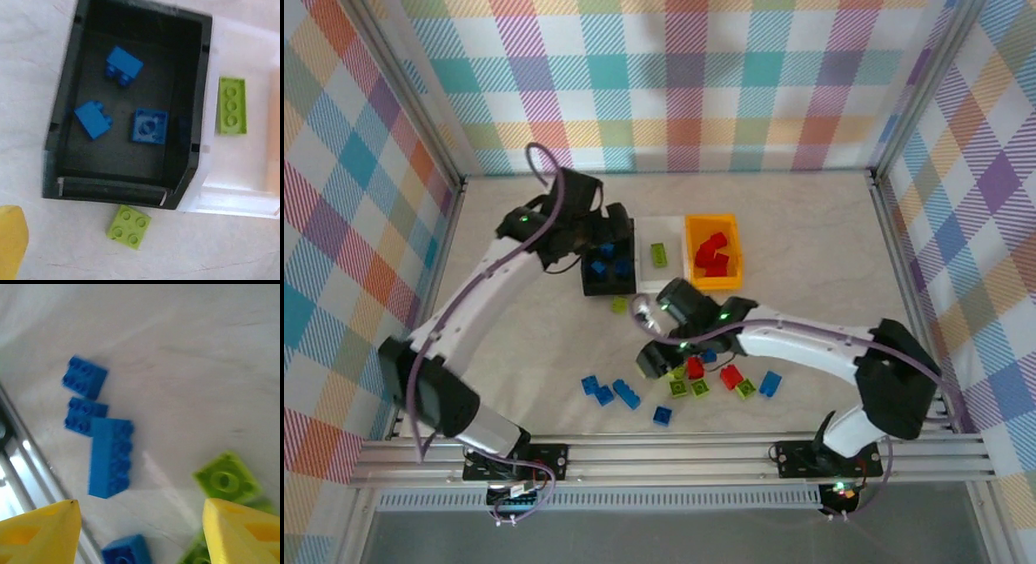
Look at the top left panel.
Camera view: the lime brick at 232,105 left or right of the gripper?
Right.
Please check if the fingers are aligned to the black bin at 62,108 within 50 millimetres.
No.
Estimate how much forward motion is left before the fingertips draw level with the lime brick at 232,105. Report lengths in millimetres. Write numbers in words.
Two hundred fifty-four millimetres.
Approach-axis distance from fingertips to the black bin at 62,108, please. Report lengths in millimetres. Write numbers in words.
One hundred forty-seven millimetres.
